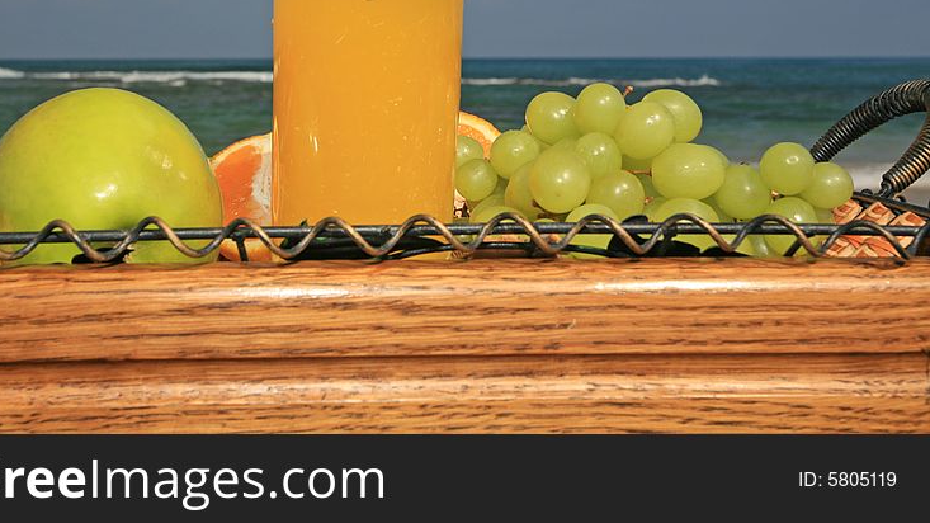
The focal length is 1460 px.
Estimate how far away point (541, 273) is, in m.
0.399
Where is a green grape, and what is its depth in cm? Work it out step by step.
Position in the image: (688, 172)
Edge pixels: (651, 173), (723, 170)
Span in the image = √((723 − 651)² + (173 − 170)²) = 72 px
Real span ≈ 2.7 cm
Depth = focal length × real span ÷ span in the image = 1460 × 2.7 ÷ 72 = 54.8 cm
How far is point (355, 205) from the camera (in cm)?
52.4
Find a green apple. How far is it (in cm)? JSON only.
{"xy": [100, 172], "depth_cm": 45.7}
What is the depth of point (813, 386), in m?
0.409
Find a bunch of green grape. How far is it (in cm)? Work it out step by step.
Position in the image: (638, 170)
Edge pixels: (459, 151), (851, 189)
Span in the image = √((851 − 459)² + (189 − 151)²) = 394 px
Real span ≈ 15.0 cm
Depth = focal length × real span ÷ span in the image = 1460 × 15.0 ÷ 394 = 55.6 cm
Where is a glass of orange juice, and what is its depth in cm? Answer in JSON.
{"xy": [368, 69], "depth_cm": 52.6}
